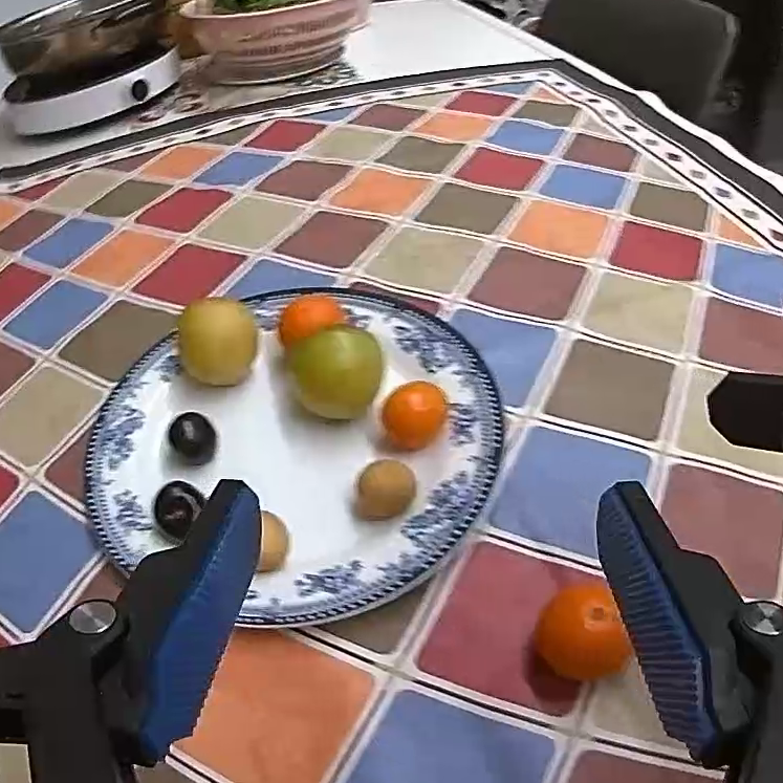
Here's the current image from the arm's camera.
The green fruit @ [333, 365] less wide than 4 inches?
yes
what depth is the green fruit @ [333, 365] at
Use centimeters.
30.7
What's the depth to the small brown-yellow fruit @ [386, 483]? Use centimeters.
27.6
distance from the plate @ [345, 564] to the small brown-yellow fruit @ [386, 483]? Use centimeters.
4.0
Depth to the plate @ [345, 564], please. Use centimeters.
26.0
